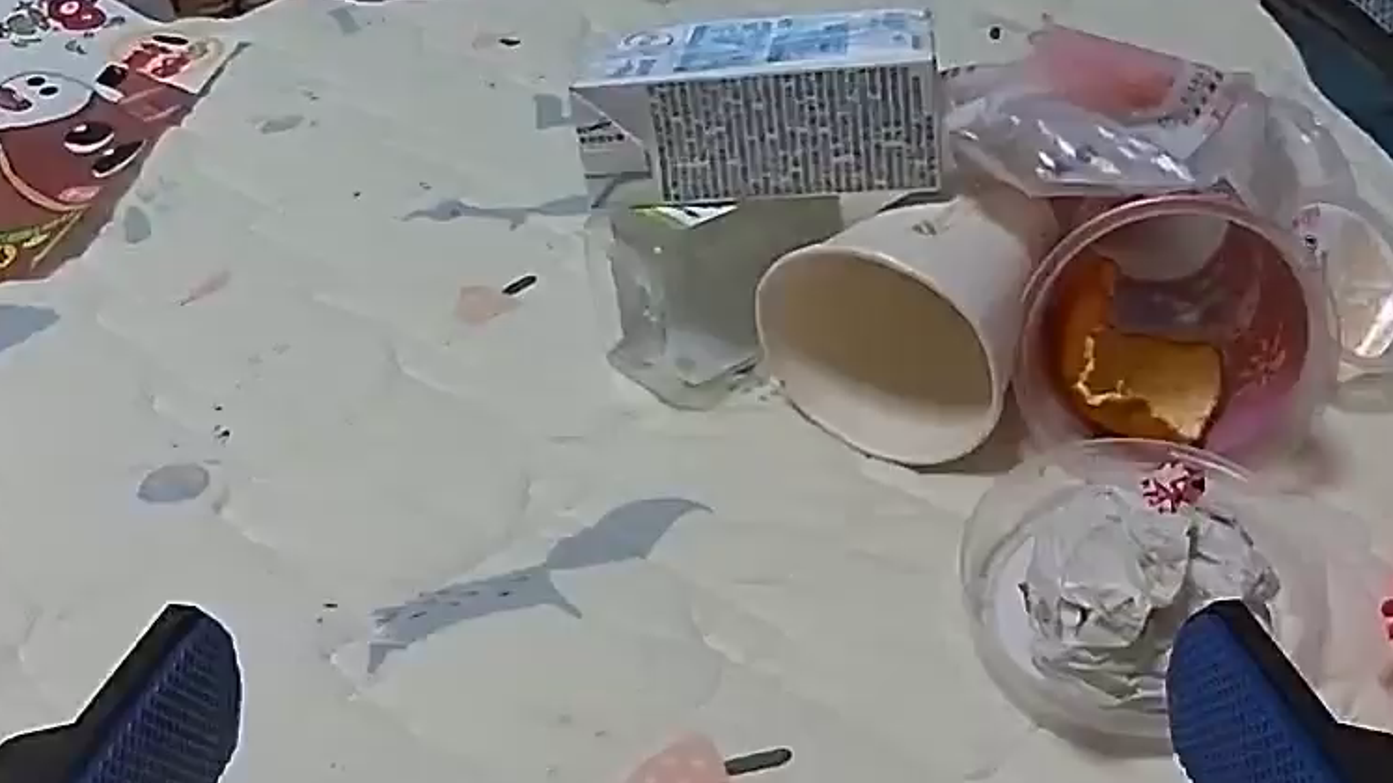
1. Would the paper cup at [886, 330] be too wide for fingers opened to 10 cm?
no
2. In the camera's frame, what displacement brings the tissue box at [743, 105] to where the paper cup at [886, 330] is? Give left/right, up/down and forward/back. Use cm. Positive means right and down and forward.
4.0, 6.4, -0.6
